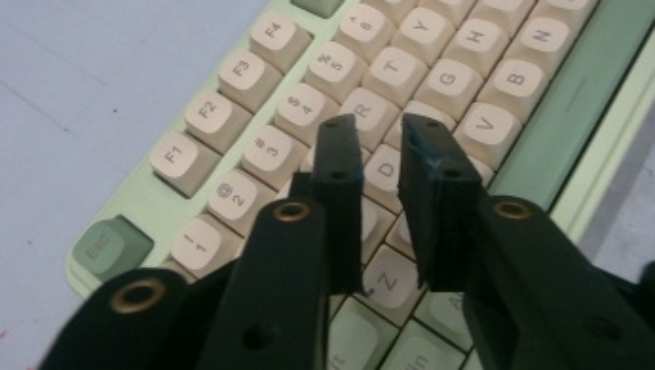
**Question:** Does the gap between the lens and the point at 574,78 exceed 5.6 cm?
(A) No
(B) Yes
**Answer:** (B)

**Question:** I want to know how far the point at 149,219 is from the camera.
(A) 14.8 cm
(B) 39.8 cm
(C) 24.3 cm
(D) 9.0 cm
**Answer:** (A)

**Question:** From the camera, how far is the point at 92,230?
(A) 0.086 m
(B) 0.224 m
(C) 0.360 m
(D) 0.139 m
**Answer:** (D)

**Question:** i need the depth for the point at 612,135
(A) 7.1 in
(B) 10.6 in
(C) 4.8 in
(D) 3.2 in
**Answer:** (C)

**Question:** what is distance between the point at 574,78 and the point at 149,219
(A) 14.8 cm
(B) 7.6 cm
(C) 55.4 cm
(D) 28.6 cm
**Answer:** (A)

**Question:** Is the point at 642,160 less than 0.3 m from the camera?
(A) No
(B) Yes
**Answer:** (B)

